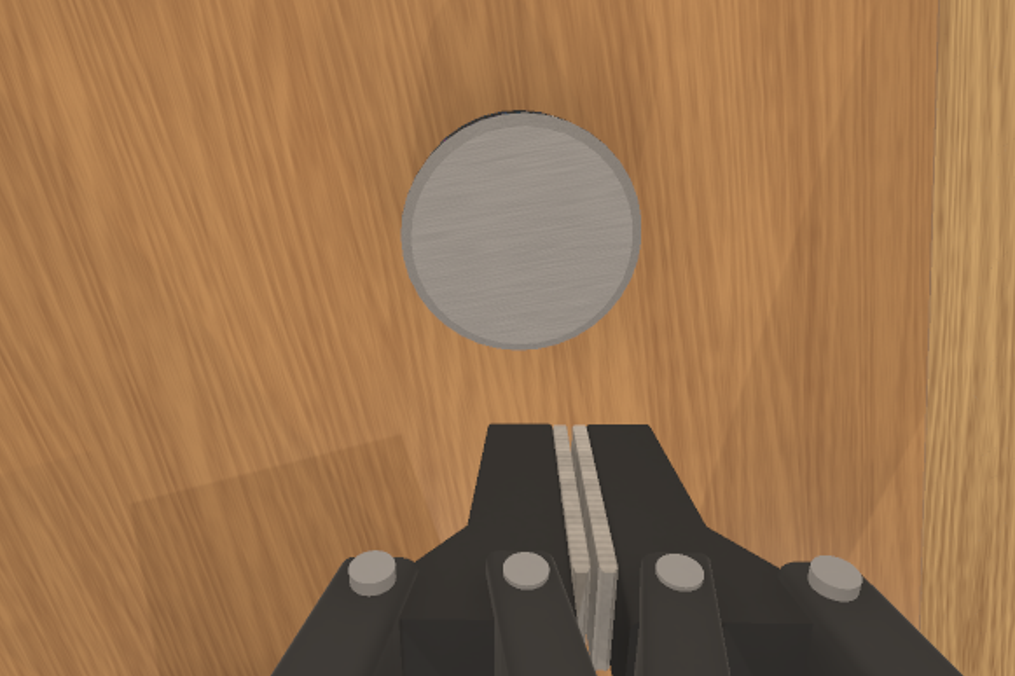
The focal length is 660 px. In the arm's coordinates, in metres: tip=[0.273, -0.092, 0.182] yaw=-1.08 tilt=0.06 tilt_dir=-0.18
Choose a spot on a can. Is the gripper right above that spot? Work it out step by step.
Can: at (521, 231)
Where the gripper would land: (516, 249)
Offset right in the image ~ 0.002 m
Offset up in the image ~ 0.007 m
Image right, in the arm's axes = (cos(yaw), sin(yaw)) = (cos(-1.08), sin(-1.08)) = (0.471, -0.882)
Image up, in the arm's axes = (-sin(yaw), cos(yaw)) = (0.882, 0.471)
Move = offset right * image right + offset up * image up = 0.002 * (0.471, -0.882) + 0.007 * (0.882, 0.471) = (0.007, 0.002) m
Target = tip + move = (0.273, -0.092) + (0.007, 0.002) = (0.280, -0.090) m
Length of the move = sqrt(0.007**2 + 0.002**2) = 0.007 m
Lined up (within 0.02 m)? 0.007 < 0.02, so yes
